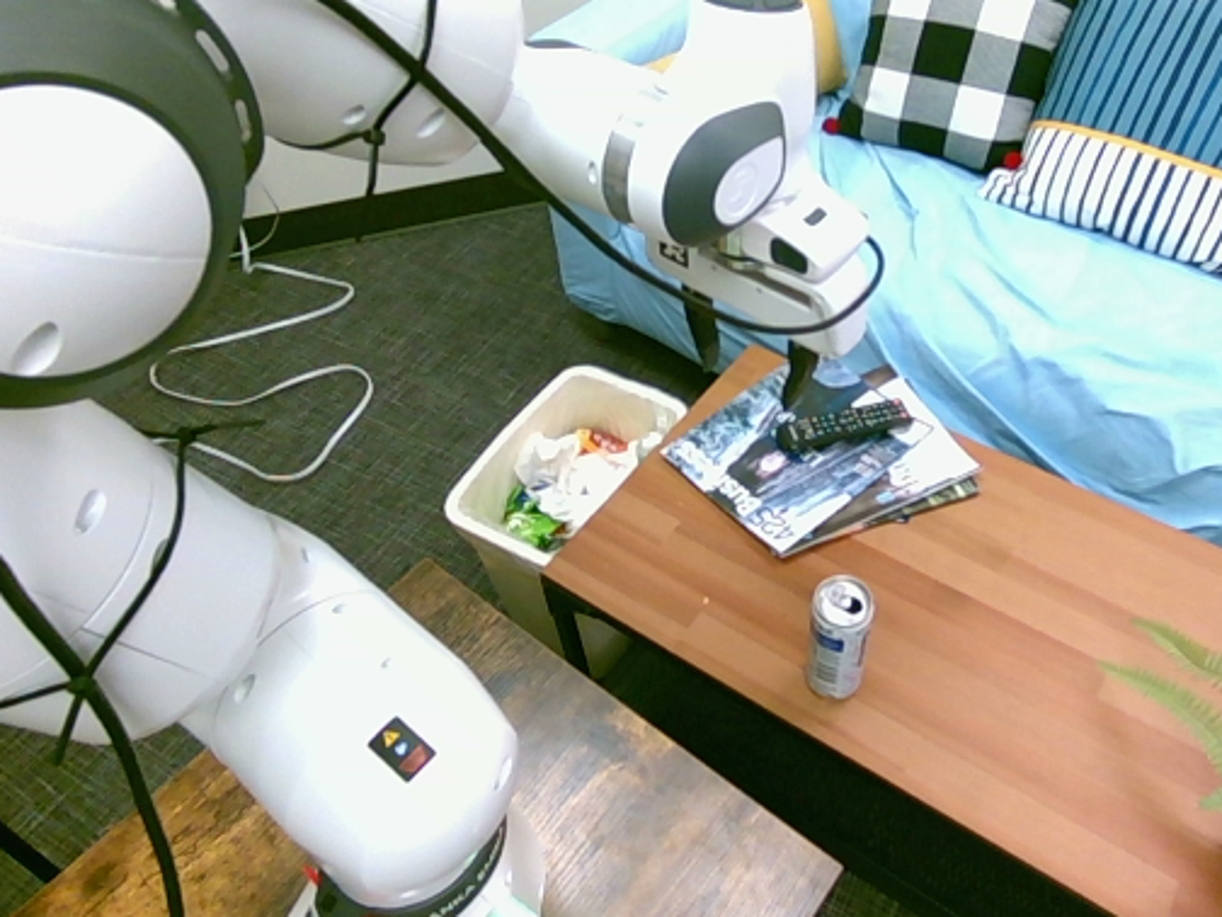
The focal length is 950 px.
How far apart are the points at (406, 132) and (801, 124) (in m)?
0.331
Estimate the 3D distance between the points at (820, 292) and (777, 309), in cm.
6.2
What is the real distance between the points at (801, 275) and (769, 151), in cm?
12.2
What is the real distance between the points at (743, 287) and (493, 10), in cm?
41.0
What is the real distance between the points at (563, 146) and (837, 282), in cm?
21.6
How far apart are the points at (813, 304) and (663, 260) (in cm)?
15.4
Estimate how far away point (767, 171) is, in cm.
58.7
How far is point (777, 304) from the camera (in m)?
0.732
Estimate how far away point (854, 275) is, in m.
0.690
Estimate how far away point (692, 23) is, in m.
0.595
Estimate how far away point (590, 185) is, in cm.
58.8
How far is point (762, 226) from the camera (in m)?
0.664
